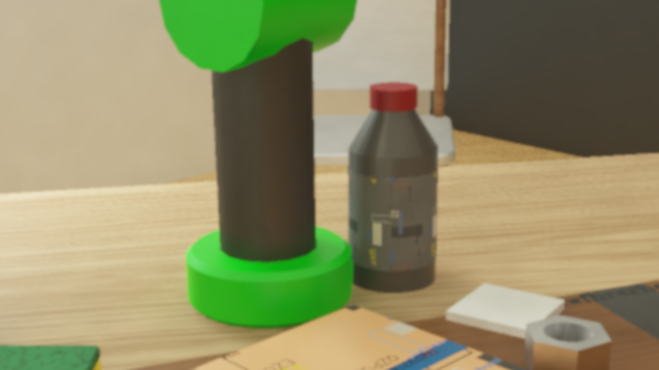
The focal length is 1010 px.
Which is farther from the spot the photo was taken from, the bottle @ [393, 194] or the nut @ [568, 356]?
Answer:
bottle
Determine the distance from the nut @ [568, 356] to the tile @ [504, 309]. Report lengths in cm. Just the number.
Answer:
8.8
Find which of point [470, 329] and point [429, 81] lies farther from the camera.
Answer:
point [429, 81]
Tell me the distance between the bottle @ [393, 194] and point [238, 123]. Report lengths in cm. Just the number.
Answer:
11.0
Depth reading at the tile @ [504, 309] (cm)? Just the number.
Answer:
58.8
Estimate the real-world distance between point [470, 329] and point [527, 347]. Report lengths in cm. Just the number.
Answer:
5.2
